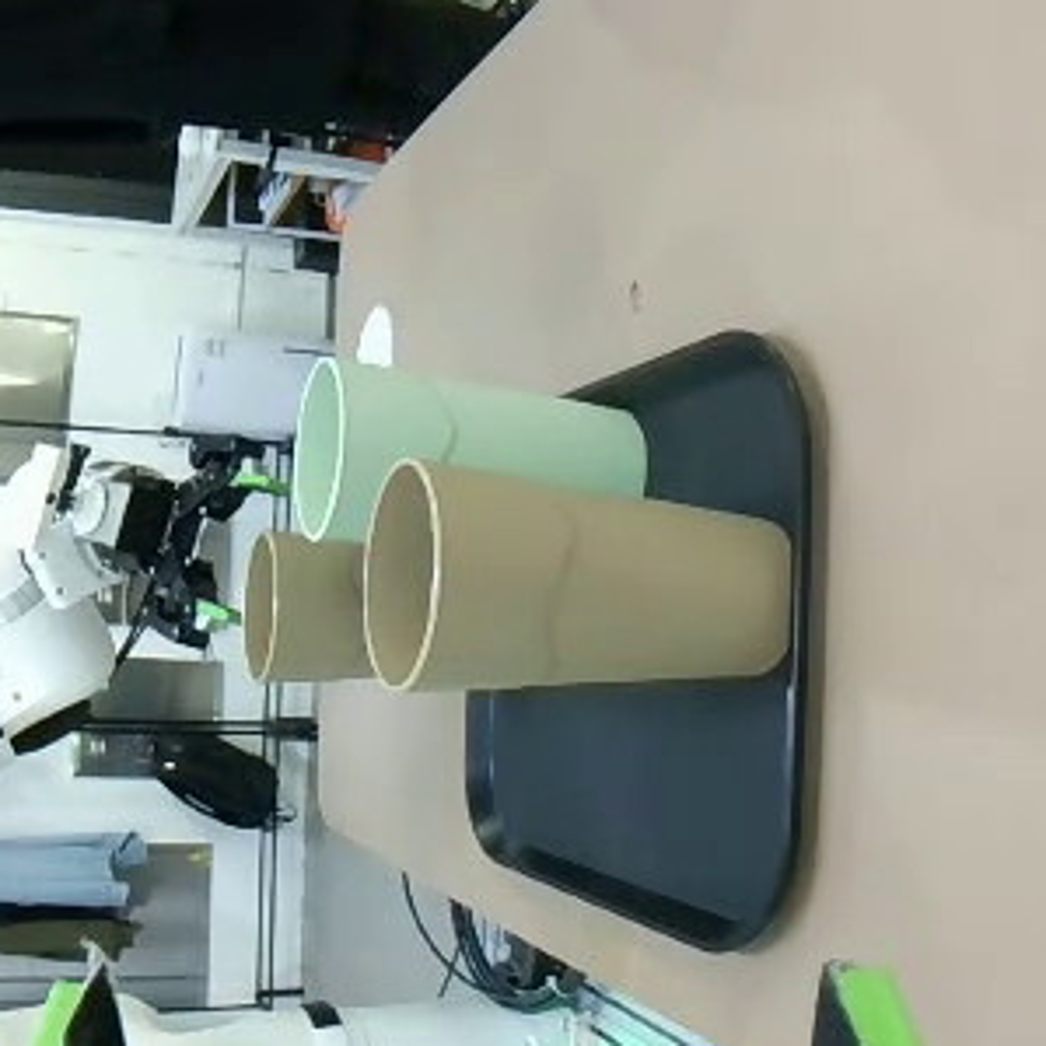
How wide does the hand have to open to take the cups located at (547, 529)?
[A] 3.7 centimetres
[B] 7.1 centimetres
B

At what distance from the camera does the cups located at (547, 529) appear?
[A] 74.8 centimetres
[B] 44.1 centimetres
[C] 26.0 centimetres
B

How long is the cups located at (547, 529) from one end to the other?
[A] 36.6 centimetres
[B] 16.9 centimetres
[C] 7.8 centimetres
B

